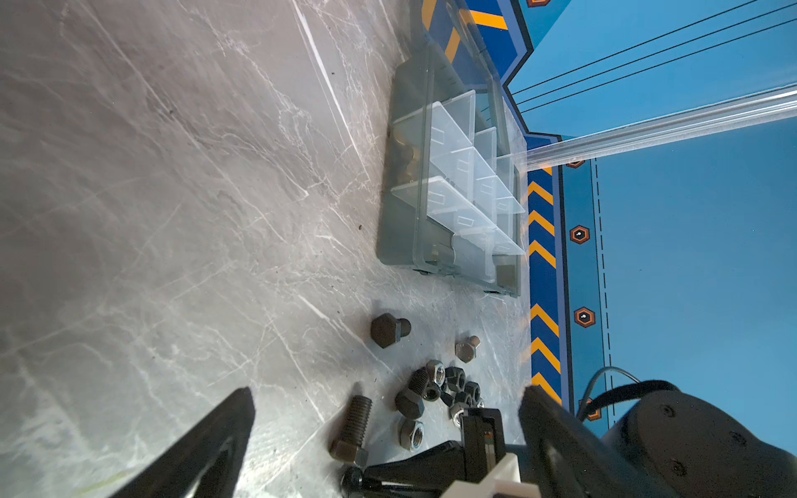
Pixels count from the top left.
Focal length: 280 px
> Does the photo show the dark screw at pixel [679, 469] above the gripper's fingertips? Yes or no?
no
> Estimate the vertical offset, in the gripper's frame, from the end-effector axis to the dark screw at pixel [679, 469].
down: 6.2 cm
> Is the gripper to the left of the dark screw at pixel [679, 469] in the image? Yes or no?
yes
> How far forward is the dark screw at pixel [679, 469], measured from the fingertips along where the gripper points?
1.1 cm
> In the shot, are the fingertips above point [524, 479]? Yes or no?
yes
